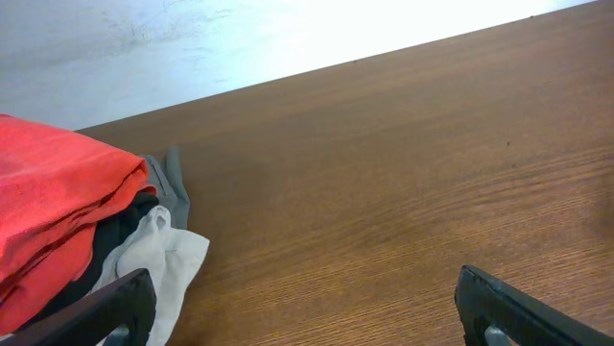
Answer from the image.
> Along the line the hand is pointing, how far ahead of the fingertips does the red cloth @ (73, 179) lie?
9.0 centimeters
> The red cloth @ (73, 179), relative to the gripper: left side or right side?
Left
